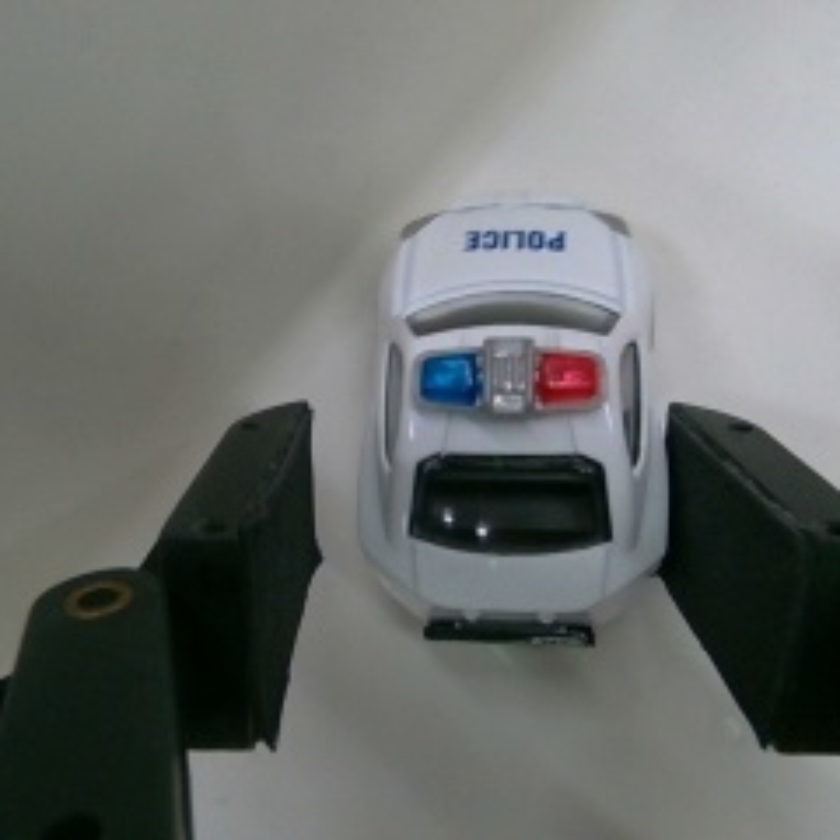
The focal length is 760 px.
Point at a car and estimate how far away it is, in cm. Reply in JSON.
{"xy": [512, 484], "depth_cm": 8.9}
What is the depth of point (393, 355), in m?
0.10
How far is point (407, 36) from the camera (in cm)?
10.4
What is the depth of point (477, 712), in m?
0.12
